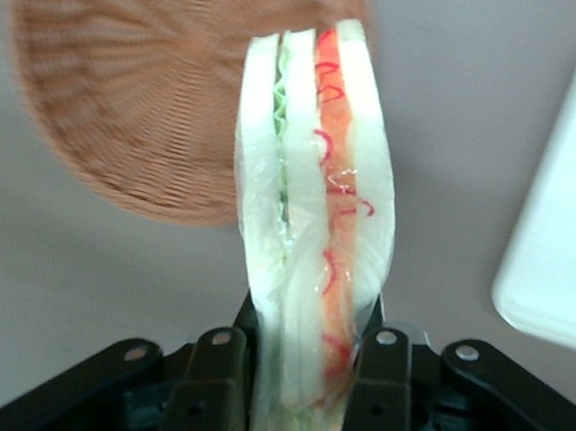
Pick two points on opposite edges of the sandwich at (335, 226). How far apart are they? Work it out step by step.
True size: about 4.5 cm
Edge pixels: (240, 231), (394, 223)
Size in the image = sqrt((394 - 240)^2 + (231 - 223)^2) = 154 px
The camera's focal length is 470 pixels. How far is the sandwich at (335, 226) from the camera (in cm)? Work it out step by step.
Depth = focal length * true size / size in the image = 470 * 4.5 / 154 = 13.7 cm
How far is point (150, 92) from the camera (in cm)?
41.7
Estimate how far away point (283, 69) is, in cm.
15.2
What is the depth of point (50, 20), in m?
0.393
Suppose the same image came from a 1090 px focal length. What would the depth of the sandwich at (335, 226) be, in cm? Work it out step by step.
Depth = focal length * true size / size in the image = 1090 * 4.5 / 154 = 31.9 cm
